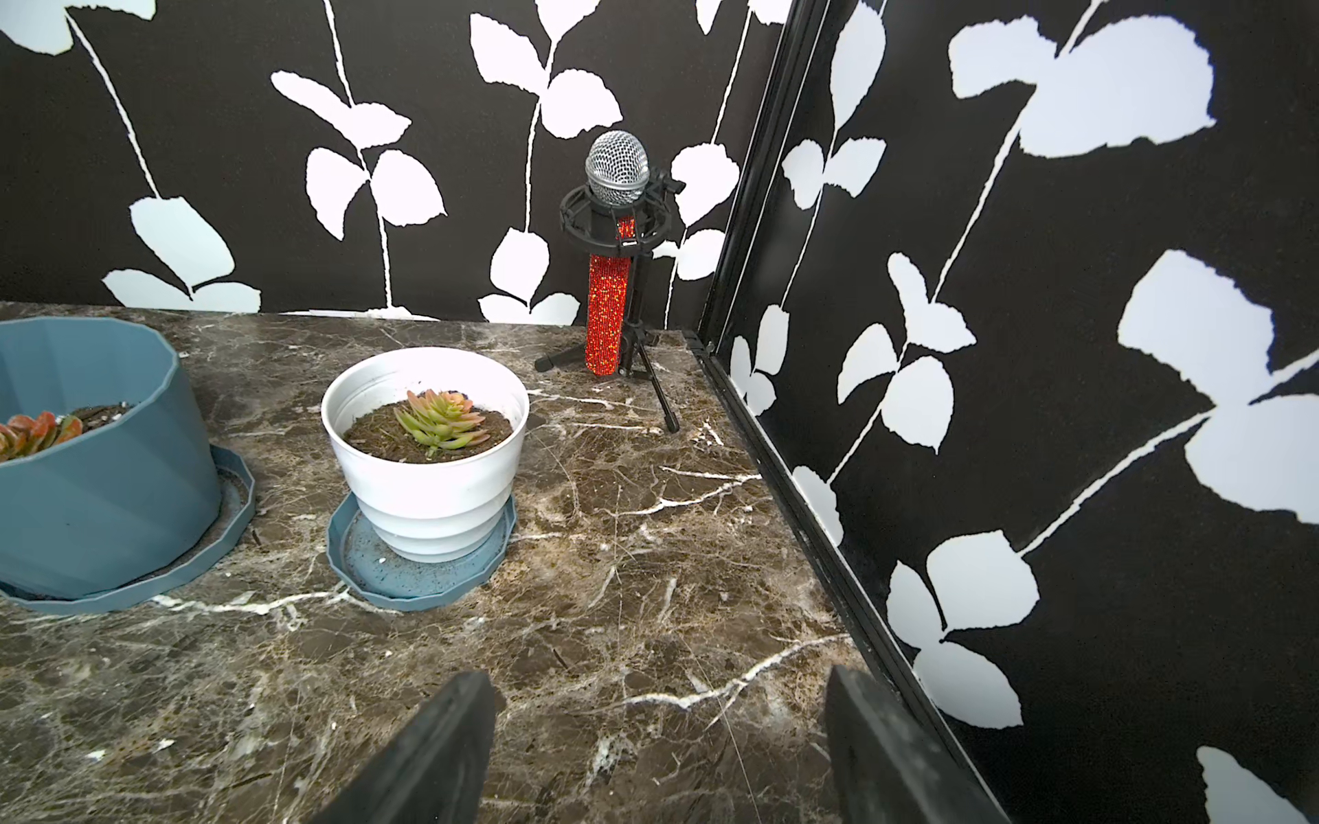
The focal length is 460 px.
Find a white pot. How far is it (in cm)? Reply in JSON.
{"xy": [433, 507], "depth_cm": 30.3}
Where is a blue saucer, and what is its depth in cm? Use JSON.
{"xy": [400, 585], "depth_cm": 34.5}
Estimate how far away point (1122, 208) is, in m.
0.29
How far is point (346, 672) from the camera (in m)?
0.30
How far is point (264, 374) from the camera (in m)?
0.48
